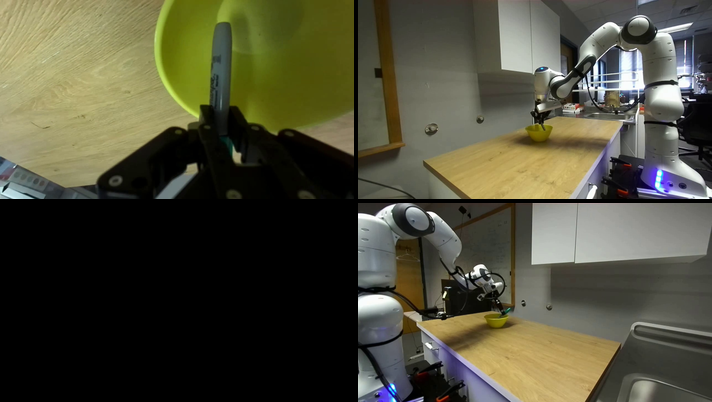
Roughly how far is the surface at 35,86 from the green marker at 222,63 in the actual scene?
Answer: Around 12.7 inches
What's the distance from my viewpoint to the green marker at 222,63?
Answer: Around 6.1 inches
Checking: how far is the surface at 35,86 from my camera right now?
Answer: Around 13.1 inches
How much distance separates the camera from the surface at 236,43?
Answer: Around 8.6 inches
